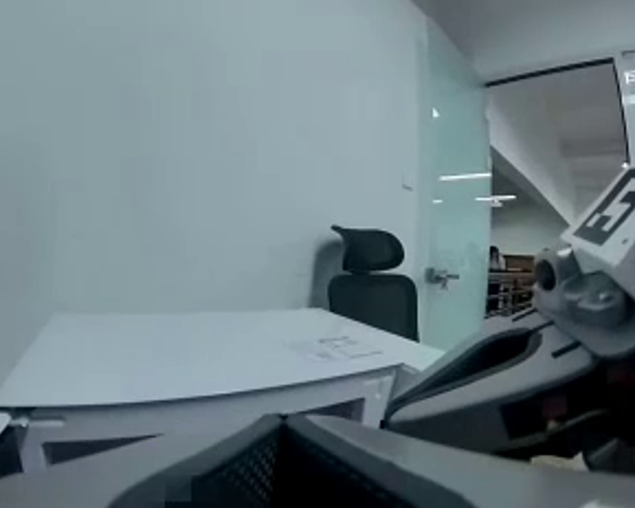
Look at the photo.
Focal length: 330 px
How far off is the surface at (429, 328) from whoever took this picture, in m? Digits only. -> 1.645
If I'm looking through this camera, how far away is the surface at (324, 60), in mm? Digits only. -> 1169
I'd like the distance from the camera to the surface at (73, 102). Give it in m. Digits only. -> 0.630
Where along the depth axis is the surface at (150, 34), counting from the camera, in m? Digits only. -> 0.738
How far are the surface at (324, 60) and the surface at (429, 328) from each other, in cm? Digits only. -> 133.6
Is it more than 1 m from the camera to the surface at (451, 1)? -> yes
